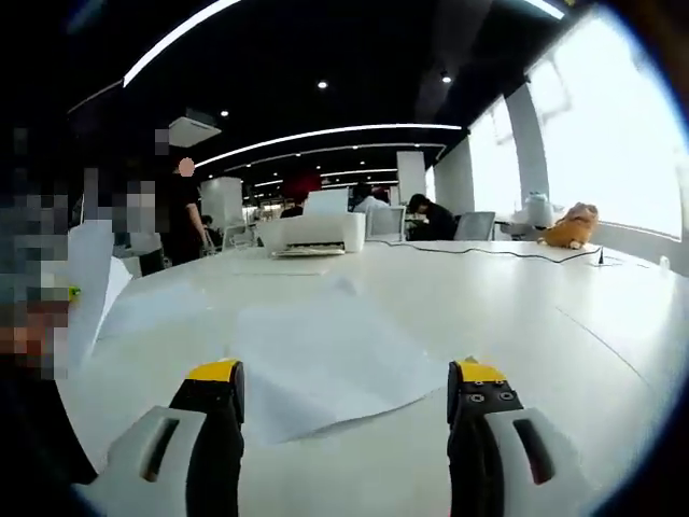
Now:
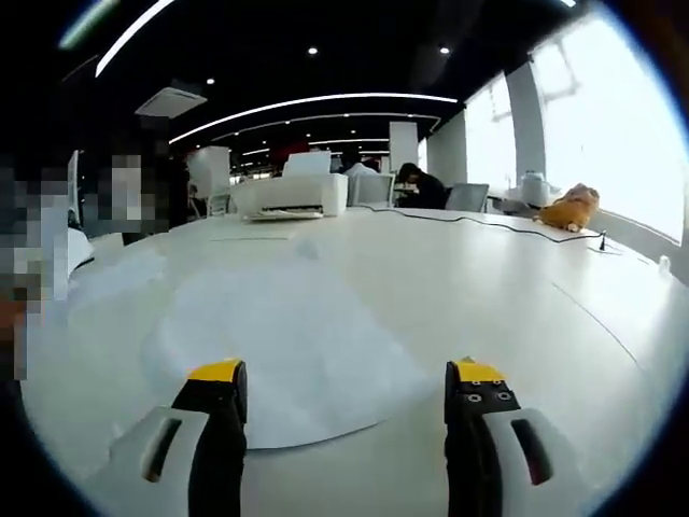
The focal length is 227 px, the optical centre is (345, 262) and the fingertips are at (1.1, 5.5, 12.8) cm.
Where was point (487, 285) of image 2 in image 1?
[495, 313]
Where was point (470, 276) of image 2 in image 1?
[480, 304]
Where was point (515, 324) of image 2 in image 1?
[524, 347]
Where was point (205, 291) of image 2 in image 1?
[253, 321]
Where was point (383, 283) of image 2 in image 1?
[403, 312]
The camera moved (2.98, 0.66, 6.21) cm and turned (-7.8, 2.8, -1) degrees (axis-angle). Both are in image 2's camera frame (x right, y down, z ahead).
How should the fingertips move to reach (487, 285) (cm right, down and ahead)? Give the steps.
In image 1: (495, 313)
Lens distortion: too large to triangulate
Depth by eye ≈ 22.8 cm
Right of the camera ≈ 16.7 cm
Down from the camera ≈ 2.8 cm
From the fingertips = (right, down, depth) − fingertips = (16.7, 2.8, 22.8) − (1.1, 5.5, 12.8) = (15.6, -2.7, 10.0) cm
Would the fingertips close on that exact spot? no
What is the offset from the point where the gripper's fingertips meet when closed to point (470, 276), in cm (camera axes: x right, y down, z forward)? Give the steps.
In image 1: (480, 304)
Lens distortion: too large to triangulate
Depth by eye ≈ 25.7 cm
Right of the camera ≈ 16.0 cm
Down from the camera ≈ 1.8 cm
From the fingertips = (right, down, depth) − fingertips = (16.0, 1.8, 25.7) − (1.1, 5.5, 12.8) = (14.9, -3.7, 12.9) cm
Would the fingertips close on that exact spot? no
